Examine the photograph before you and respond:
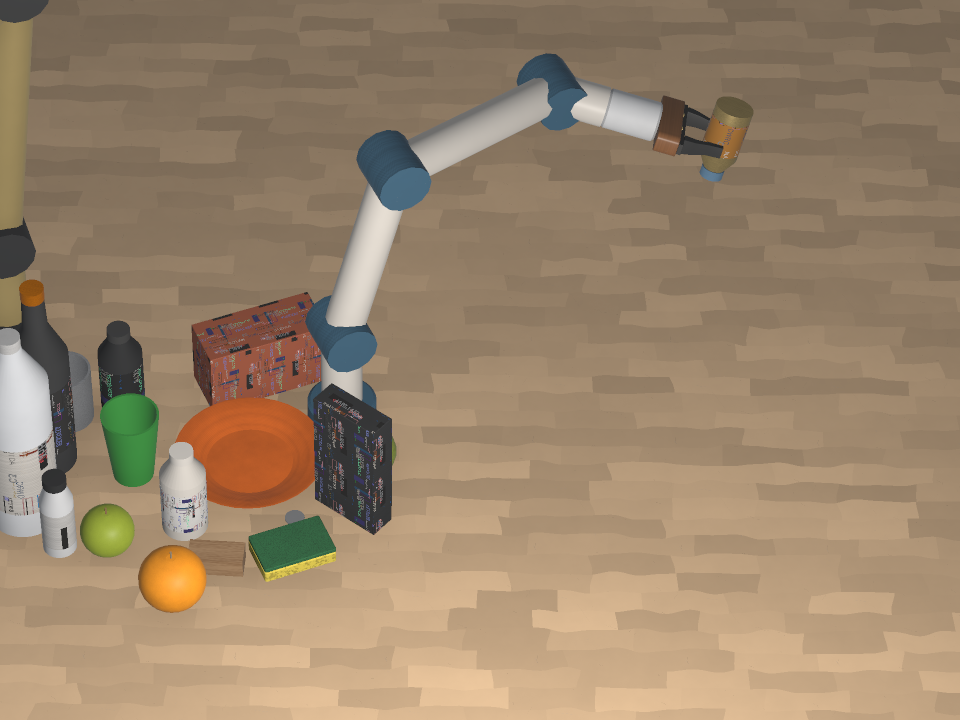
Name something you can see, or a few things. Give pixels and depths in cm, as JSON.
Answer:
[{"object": "block", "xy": [220, 556], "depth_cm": 461.8}, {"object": "cup", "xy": [131, 437], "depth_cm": 465.2}]

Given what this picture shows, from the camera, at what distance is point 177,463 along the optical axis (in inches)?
180.72

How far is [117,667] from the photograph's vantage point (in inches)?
178.17

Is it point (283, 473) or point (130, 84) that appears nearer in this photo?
point (283, 473)

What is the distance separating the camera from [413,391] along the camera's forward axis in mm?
4860

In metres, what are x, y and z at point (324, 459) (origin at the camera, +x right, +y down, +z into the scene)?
(-0.194, 0.124, 4.655)

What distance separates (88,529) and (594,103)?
0.83 meters

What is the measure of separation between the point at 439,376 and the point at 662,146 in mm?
434

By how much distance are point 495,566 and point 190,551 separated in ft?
1.26

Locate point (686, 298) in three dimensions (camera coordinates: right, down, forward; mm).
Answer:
(276, -82, 4990)

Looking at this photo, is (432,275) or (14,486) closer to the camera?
(14,486)

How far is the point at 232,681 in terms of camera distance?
4.51m

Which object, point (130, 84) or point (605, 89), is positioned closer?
point (605, 89)

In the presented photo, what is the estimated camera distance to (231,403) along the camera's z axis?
4.81 m

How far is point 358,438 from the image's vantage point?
15.018ft

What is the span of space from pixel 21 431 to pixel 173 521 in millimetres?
238

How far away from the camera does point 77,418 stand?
478.2 centimetres

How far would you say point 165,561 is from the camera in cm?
454.5
